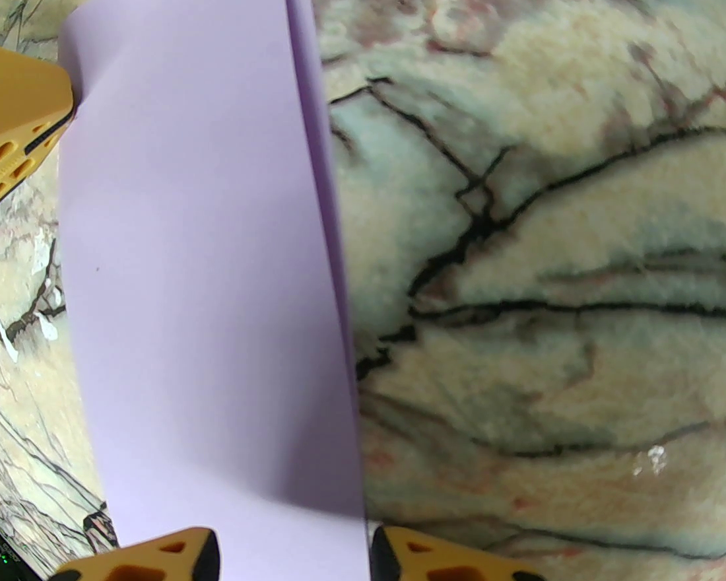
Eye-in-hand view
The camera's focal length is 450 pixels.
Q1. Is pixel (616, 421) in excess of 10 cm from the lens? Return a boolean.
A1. false

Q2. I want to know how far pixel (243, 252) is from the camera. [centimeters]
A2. 9.4 cm

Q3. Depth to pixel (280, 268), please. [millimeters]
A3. 91 mm

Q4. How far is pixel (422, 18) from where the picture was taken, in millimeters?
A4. 69 mm

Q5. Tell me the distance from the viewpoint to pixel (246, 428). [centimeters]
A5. 10.4 cm

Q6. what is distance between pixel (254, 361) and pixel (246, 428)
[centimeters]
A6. 1.9 cm

